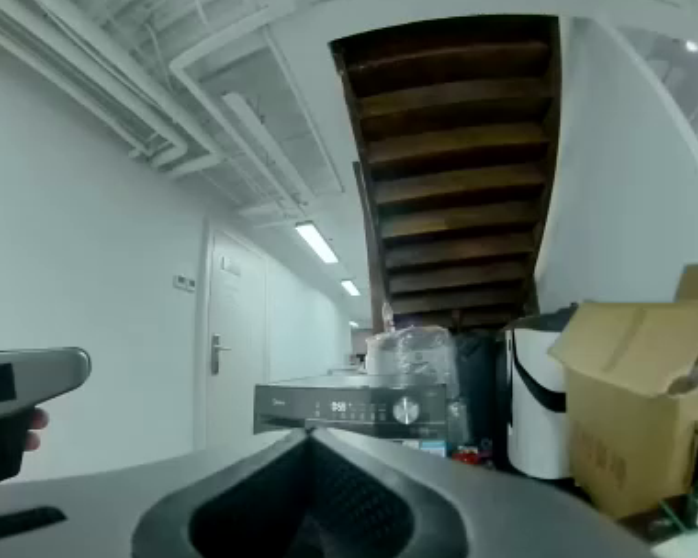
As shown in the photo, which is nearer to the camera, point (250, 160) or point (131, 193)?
point (131, 193)

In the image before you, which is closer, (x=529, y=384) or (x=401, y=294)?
(x=529, y=384)

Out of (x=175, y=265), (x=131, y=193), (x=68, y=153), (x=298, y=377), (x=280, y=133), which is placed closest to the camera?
(x=68, y=153)

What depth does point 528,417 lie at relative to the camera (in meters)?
1.236

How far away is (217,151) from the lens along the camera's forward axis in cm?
159.0

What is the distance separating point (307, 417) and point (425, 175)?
1.634 metres

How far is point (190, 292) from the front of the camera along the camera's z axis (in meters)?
1.827

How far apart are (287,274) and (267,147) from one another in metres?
2.059

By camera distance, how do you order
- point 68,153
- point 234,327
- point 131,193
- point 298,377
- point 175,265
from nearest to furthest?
point 68,153 < point 131,193 < point 175,265 < point 234,327 < point 298,377

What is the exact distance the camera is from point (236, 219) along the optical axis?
255.6 centimetres

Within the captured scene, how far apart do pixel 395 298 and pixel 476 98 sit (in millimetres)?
1682

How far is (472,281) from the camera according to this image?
2.244 metres

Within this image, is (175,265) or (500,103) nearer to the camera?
(500,103)

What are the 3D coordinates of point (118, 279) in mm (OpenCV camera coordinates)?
(-1299, -13, 1252)

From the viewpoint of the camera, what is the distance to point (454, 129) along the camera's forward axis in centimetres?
158.1

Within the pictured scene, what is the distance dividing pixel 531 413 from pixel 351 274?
158.86 inches

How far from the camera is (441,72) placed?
1.361 metres

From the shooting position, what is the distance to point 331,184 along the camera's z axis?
8.334 feet

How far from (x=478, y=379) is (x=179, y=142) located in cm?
266.3

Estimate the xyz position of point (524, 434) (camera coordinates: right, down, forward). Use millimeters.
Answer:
(944, 786, 1235)

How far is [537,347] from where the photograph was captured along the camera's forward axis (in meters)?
1.293

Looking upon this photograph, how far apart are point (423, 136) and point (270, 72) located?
3.298 ft

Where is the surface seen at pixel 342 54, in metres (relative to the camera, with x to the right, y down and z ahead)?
(0.002, -1.196, 1.268)
